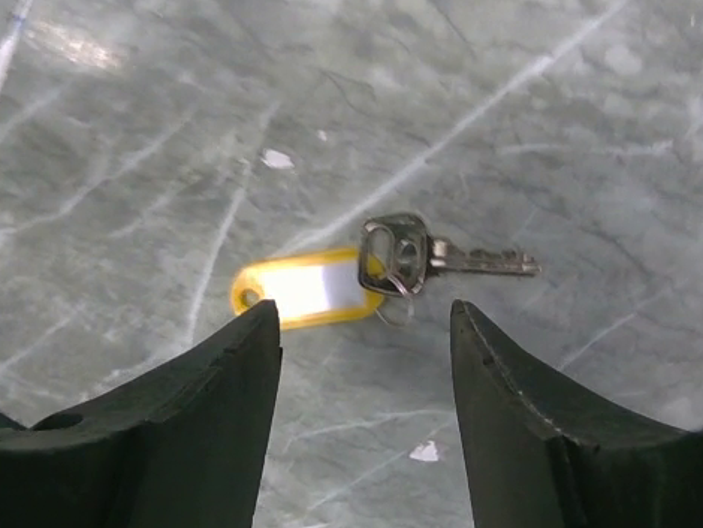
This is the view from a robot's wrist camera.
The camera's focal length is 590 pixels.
the spot at (x=407, y=151) camera distance (centimetres) = 16.6
deeper of the spot at (x=298, y=480) and the spot at (x=578, y=109) = spot at (x=298, y=480)
camera-to-spot at (x=343, y=172) distance (centimetres) = 17.1
the spot at (x=319, y=42) distance from lens (centimetres) = 16.0
